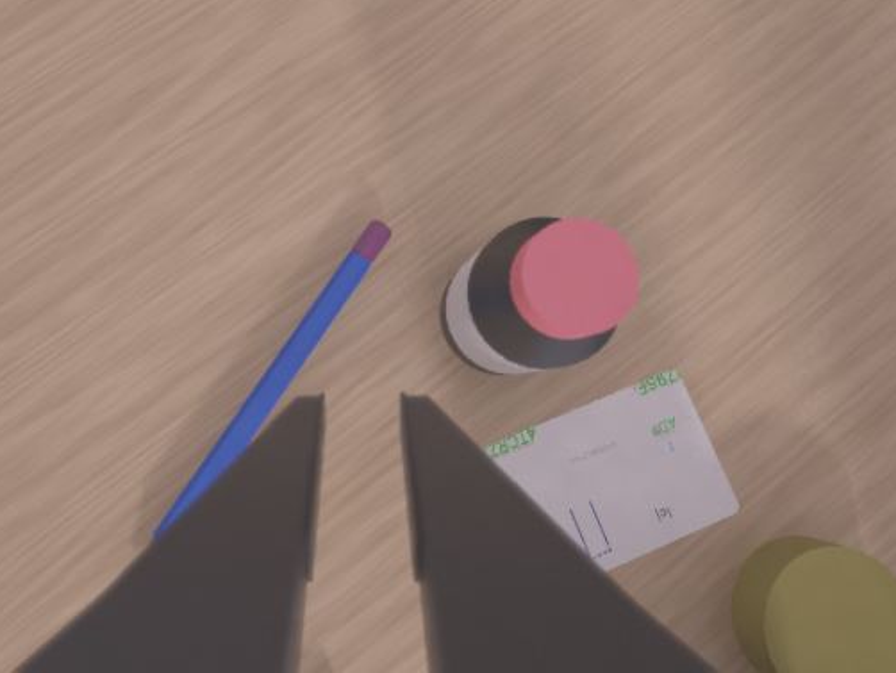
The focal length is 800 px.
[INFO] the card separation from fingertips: 0.207 m
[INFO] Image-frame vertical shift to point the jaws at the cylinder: down
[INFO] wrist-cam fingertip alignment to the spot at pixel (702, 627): 0.118 m right, then 0.152 m down
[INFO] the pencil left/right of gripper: left
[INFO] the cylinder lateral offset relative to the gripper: 0.149 m right
